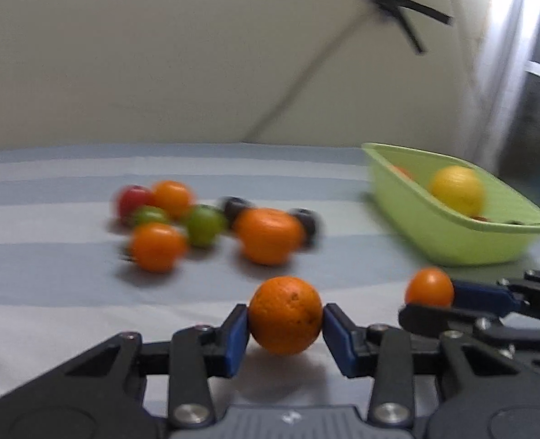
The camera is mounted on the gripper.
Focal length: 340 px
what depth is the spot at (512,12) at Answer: 0.435 meters
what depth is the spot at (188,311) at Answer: 0.176 meters
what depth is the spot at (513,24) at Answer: 0.450 meters
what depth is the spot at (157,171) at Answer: 0.337 meters
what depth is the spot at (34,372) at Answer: 0.118 meters
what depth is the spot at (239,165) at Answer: 0.384 meters
